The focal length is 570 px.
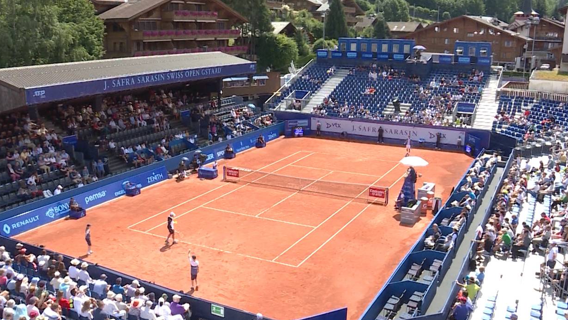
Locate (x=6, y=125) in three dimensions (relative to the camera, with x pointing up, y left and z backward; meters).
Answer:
(2.00, 15.97, -32.26)

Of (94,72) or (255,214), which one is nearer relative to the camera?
(255,214)

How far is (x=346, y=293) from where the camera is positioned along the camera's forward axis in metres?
20.0

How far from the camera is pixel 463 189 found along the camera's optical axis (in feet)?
95.0

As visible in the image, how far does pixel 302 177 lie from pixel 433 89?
2200 cm

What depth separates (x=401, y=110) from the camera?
166ft

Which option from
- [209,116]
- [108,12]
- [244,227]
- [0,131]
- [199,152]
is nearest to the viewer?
[244,227]

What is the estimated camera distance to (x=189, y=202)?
30.7 metres

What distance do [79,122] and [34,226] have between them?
11.7m

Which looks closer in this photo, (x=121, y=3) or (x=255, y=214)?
(x=255, y=214)

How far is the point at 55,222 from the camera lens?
2769 centimetres

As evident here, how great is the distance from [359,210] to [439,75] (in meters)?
29.5

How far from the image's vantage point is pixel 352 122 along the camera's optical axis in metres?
48.9

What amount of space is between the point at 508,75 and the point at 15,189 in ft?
194

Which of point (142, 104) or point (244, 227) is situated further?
point (142, 104)

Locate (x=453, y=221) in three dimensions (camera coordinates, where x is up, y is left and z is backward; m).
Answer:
(-2.63, -7.19, -24.26)

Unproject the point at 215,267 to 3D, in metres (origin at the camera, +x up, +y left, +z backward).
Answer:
(-4.22, 2.68, -22.10)

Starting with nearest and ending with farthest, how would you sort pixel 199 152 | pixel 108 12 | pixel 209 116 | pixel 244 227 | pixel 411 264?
1. pixel 411 264
2. pixel 244 227
3. pixel 199 152
4. pixel 209 116
5. pixel 108 12

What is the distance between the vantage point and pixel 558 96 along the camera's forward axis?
46.4 metres

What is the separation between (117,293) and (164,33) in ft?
132

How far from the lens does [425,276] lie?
66.1 feet

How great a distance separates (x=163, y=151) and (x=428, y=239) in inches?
826

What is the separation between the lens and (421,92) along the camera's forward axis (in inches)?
2053
